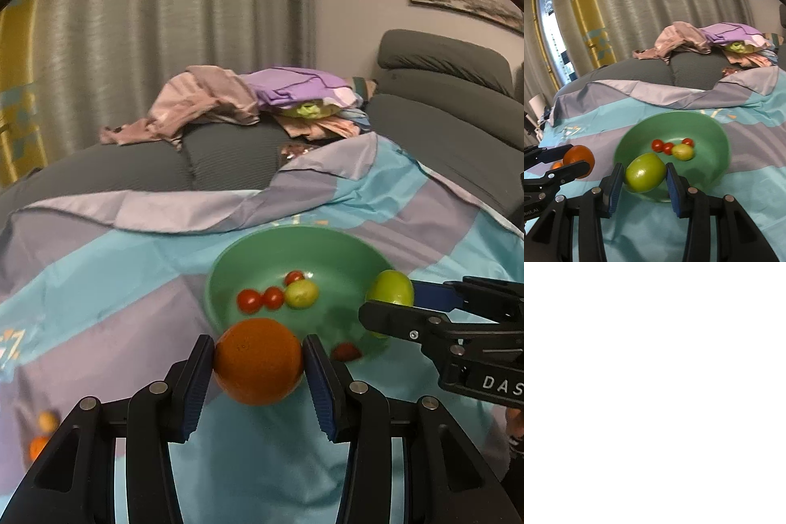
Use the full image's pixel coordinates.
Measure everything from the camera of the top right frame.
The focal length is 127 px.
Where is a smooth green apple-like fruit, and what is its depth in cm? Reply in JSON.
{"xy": [645, 172], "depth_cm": 10.0}
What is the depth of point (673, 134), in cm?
29.8
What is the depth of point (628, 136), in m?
0.27
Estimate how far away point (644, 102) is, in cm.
51.3
